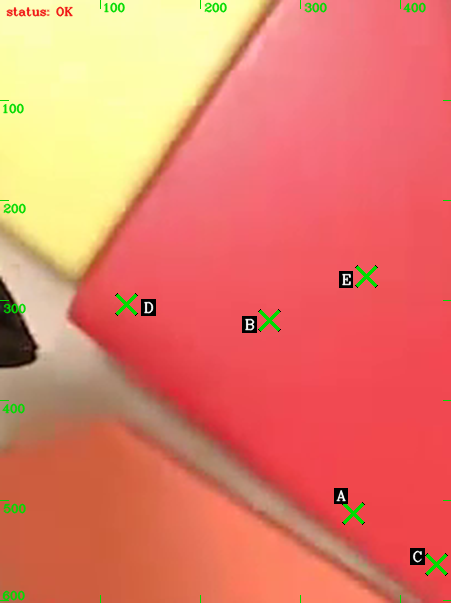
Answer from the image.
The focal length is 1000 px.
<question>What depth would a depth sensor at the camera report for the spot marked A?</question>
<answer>roughly 4.6 in</answer>
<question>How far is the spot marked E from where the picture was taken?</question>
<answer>roughly 4.7 in</answer>
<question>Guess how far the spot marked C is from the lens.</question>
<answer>roughly 4.5 in</answer>
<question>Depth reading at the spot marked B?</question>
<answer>roughly 4.8 in</answer>
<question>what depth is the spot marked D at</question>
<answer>roughly 4.9 in</answer>
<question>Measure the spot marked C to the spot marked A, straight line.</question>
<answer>roughly 0.4 in</answer>
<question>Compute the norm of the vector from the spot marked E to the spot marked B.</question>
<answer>roughly 0.5 in</answer>
